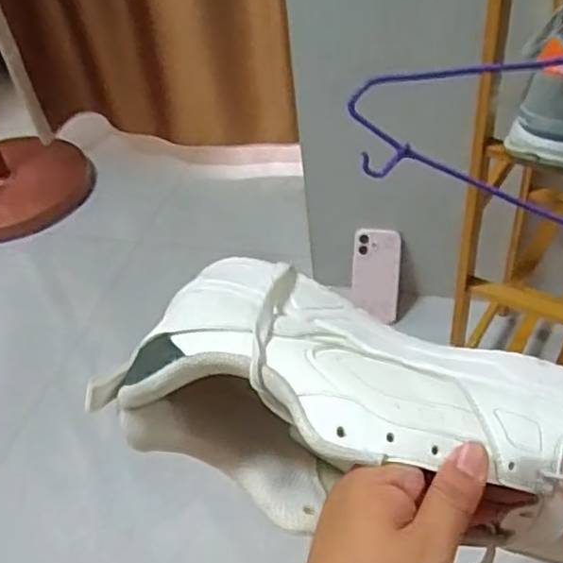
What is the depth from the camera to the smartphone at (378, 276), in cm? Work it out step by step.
Edge pixels: (386, 229), (379, 319)
Physical size across the line of sight ≈ 14.8 cm
Size in the image = √((386 - 379)² + (319 - 229)²) = 90 px
Focal length ≈ 670 px
Depth = focal length · physical size / size in the image = 670 · 14.8 / 90 = 110.2 cm
